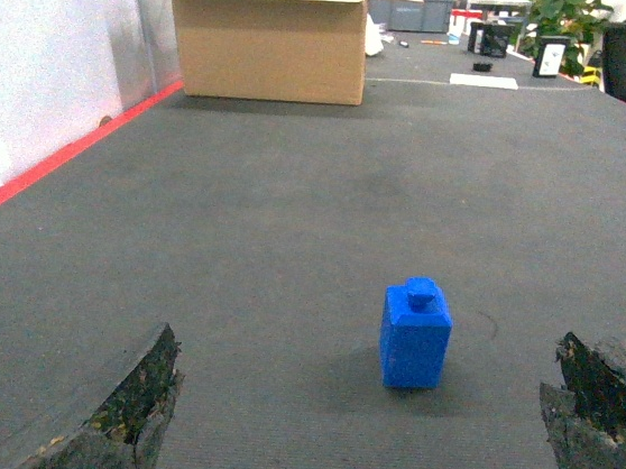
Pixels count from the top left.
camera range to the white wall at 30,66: 768 millimeters
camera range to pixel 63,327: 431 millimeters
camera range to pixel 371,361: 392 millimeters
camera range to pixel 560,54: 1515 millimeters
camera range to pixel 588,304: 461 millimeters
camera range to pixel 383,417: 344 millimeters
